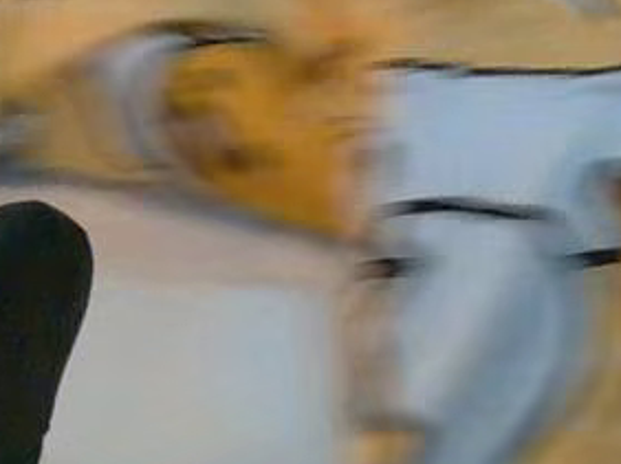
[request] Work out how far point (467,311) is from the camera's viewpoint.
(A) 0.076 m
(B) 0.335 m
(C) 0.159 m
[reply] B
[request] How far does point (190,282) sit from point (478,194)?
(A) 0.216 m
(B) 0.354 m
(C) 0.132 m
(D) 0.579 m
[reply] C
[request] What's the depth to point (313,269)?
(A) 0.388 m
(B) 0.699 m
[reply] A
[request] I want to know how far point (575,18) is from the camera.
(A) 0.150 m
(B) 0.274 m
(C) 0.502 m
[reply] C
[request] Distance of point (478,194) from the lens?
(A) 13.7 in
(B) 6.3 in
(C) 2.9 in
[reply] A
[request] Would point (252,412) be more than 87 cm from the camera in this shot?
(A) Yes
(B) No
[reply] B
